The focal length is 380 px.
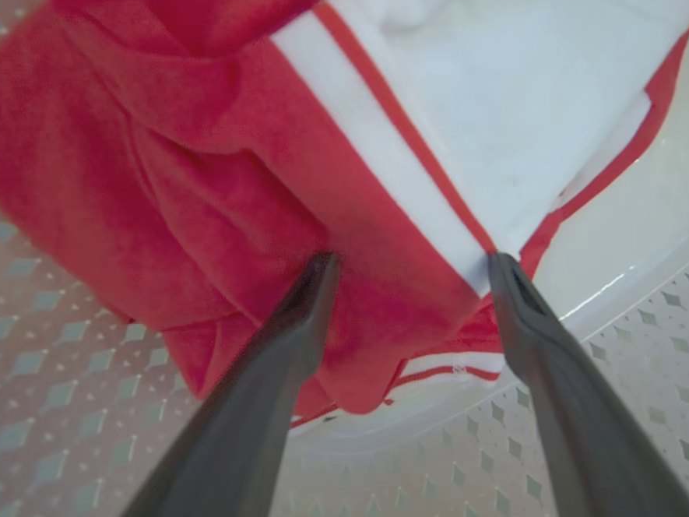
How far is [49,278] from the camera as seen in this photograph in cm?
12.9

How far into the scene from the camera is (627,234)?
0.485ft

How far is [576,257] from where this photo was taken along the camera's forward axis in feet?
0.508

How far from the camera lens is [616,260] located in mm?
150

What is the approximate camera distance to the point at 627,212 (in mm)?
146
